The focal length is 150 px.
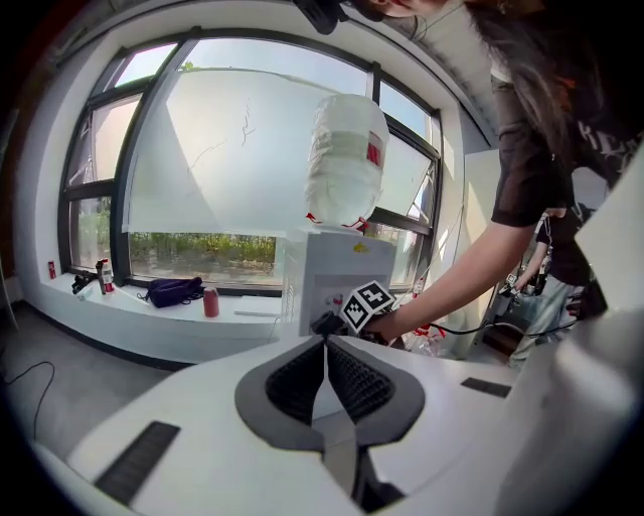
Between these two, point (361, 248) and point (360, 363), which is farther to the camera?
point (361, 248)

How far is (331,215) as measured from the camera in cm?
42.1

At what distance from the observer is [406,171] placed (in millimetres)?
1193

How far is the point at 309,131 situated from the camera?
864 millimetres

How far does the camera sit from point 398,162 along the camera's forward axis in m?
1.143

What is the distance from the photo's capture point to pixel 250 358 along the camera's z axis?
0.071m

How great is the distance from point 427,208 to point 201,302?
2089 mm

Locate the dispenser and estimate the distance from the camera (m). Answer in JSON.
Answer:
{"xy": [337, 267], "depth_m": 0.377}

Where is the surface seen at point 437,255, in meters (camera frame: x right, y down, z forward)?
(1.129, -0.046, 1.332)

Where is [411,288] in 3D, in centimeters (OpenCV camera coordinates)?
(92.6, 30.9, 149.9)

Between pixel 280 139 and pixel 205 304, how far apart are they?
106.6cm

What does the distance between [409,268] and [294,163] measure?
60.95 inches

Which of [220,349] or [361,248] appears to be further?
[220,349]

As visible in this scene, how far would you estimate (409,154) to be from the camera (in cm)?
116.2

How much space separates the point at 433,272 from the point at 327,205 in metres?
1.515

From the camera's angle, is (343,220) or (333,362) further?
(343,220)

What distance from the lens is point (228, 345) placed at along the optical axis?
62.9cm

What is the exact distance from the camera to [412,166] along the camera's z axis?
1205 mm
